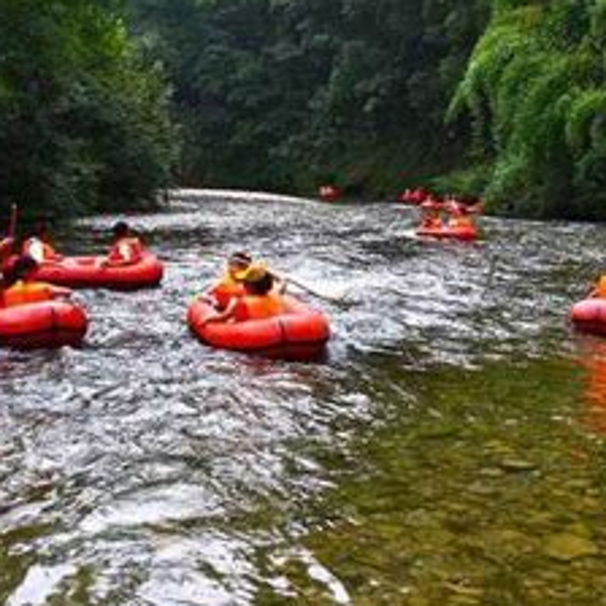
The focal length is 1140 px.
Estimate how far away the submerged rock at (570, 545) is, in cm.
470.1
